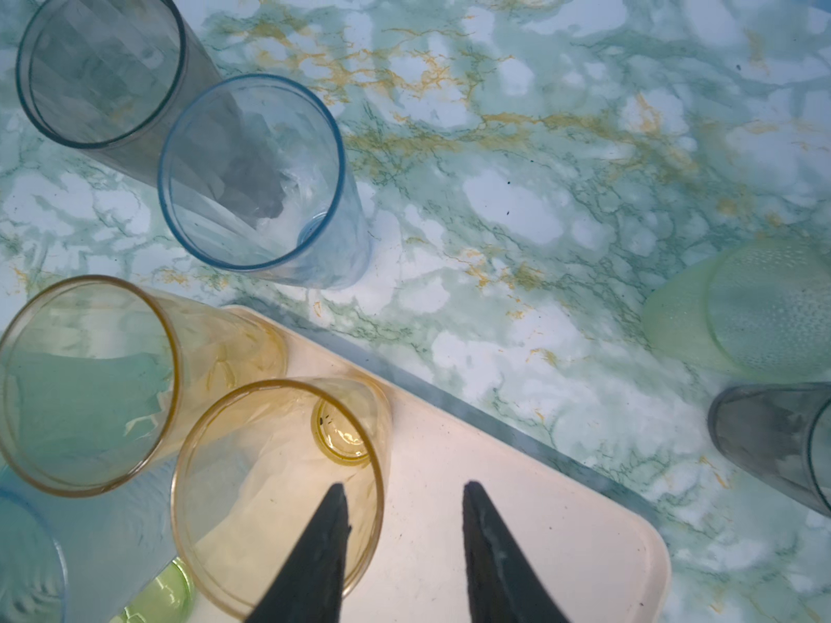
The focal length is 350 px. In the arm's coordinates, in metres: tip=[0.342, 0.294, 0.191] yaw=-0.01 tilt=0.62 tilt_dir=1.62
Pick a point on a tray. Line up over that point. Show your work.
Tray: pixel (500, 519)
Spot straight below the gripper: (405, 413)
Gap right in the picture ~ 0.024 m
Gap up in the picture ~ 0.002 m
Picture right, in the arm's axes = (cos(yaw), sin(yaw)) = (cos(-0.01), sin(-0.01)) = (1.000, -0.010)
Picture up, in the arm's axes = (-sin(yaw), cos(yaw)) = (0.010, 1.000)
Move = gap right * picture right + gap up * picture up = 0.024 * (1.000, -0.010) + 0.002 * (0.010, 1.000) = (0.024, 0.002) m
New position = tip + move = (0.342, 0.294) + (0.024, 0.002) = (0.366, 0.296) m
Distance to move = sqrt(0.024**2 + 0.002**2) = 0.024 m
Lined up already (within 0.02 m)? 0.024 >= 0.02, so no
